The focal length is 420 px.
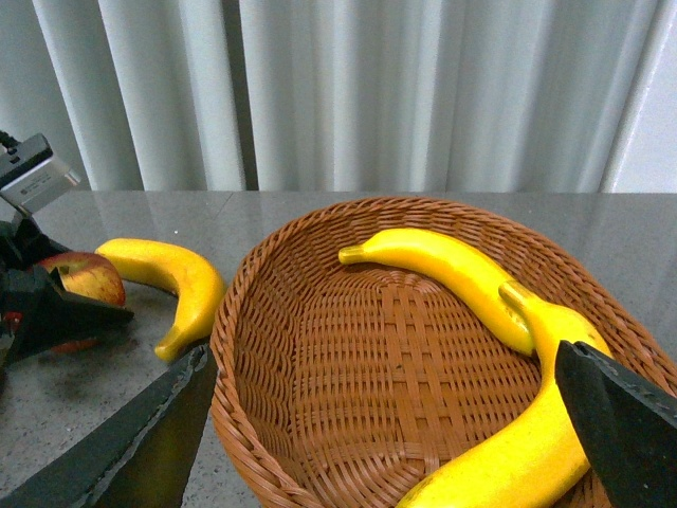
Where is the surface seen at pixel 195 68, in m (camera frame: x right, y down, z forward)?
(-0.194, -0.258, 0.565)

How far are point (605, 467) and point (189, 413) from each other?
8.6 cm

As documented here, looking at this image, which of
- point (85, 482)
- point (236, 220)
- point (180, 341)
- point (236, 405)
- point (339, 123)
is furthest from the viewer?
point (339, 123)

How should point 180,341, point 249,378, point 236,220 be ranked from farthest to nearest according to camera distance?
point 236,220 → point 180,341 → point 249,378

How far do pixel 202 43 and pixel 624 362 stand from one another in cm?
56.2

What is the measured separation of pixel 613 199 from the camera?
613 millimetres

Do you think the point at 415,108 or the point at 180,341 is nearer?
the point at 180,341

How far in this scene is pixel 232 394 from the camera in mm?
204

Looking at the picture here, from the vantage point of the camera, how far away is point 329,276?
1.282 feet

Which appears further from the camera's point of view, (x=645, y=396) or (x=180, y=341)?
(x=180, y=341)

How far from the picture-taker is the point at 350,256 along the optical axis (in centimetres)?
39.0

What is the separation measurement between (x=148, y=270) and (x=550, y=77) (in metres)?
0.569

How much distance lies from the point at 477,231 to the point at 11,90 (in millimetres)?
642

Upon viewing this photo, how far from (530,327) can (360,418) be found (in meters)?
0.130

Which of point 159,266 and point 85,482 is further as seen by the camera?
point 159,266

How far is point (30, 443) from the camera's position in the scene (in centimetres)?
25.8

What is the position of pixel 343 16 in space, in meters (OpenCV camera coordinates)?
(0.005, -0.297, 0.512)

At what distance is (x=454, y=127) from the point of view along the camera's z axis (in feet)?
2.019

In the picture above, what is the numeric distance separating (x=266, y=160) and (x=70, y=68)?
0.279 meters

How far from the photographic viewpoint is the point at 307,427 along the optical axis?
0.252 meters

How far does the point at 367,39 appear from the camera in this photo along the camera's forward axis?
541mm

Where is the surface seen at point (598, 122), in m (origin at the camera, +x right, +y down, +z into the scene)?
(0.370, -0.196, 0.596)

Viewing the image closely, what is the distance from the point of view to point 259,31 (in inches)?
20.65
